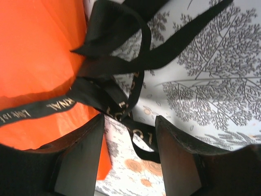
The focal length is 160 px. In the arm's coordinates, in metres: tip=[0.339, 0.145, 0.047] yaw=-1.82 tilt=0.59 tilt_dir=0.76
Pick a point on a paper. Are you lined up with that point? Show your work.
Paper: at (36, 52)
Where the gripper would land: (144, 100)
Gap right in the picture ≈ -0.096 m
Gap up in the picture ≈ 0.050 m
Picture right, in the arm's axes = (cos(yaw), sin(yaw)) = (cos(-1.82), sin(-1.82)) = (-0.247, -0.969)
Picture up, in the arm's axes = (-sin(yaw), cos(yaw)) = (0.969, -0.247)
Move = gap right × picture right + gap up × picture up = -0.096 × (-0.247, -0.969) + 0.050 × (0.969, -0.247) = (0.072, 0.081) m
Goal = tip + move = (0.339, 0.145) + (0.072, 0.081) = (0.411, 0.226) m
Distance to move = √(0.072² + 0.081²) = 0.108 m
Lined up (within 0.02 m)? 0.108 ≥ 0.02, so no
